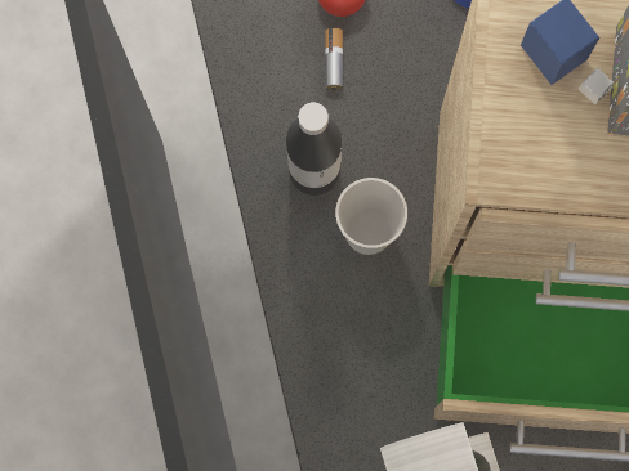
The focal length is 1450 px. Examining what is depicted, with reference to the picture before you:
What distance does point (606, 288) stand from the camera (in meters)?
1.668

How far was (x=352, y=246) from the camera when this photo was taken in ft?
5.438

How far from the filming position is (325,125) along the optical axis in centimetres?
148.6

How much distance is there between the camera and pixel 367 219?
66.71 inches
